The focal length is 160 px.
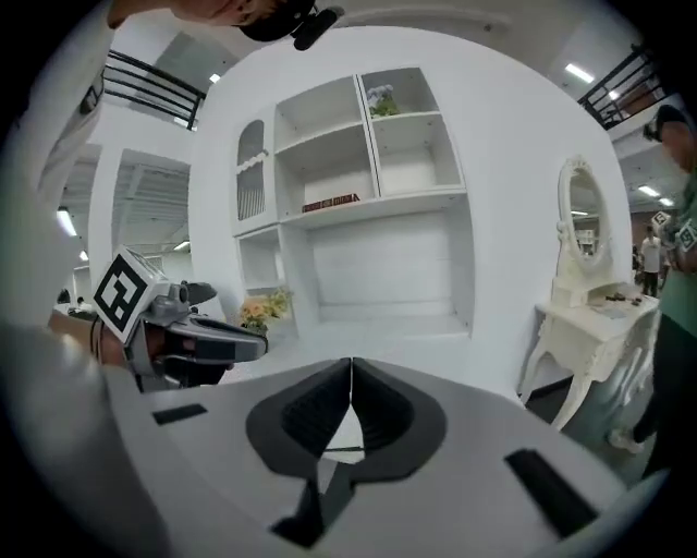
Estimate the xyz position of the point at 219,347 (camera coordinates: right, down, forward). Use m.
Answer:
(-0.130, 0.067, 0.129)

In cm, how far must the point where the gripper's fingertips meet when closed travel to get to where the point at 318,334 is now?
67.2

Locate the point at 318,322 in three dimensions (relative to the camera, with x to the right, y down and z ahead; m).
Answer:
(-0.182, 0.235, 0.869)

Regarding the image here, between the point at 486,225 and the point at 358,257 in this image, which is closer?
the point at 486,225

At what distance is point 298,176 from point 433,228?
734mm

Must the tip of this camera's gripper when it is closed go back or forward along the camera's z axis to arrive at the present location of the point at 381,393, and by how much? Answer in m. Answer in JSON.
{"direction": "back", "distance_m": 0.033}

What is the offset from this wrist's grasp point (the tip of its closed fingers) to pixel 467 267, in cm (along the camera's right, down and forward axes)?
(42.7, -9.5, 41.9)

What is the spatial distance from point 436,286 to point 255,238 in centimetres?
91.3

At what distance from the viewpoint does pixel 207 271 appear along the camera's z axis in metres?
1.120

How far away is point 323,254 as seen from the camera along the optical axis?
858 millimetres

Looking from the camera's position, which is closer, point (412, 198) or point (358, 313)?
point (412, 198)

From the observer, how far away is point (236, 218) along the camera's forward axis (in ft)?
2.181

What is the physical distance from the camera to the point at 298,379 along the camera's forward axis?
0.242 feet

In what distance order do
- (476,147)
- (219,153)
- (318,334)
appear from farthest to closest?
(219,153) > (318,334) > (476,147)

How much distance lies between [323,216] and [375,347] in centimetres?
53.9

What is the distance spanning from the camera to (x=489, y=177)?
42.4cm

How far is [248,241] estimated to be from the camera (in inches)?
29.66

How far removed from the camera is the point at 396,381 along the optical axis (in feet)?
0.238

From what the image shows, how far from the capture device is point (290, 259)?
68.2cm

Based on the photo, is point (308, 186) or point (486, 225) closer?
point (486, 225)

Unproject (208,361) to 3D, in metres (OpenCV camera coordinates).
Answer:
(-0.142, 0.082, 0.122)

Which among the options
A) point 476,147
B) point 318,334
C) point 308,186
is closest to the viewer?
point 476,147

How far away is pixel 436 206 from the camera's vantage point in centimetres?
61.5

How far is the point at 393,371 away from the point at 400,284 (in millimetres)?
732

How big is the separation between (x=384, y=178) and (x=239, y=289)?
1155 millimetres

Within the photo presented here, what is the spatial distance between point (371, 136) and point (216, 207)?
1.238 m

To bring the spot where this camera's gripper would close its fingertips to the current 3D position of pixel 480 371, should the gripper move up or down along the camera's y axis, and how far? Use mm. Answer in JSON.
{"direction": "down", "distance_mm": 201}
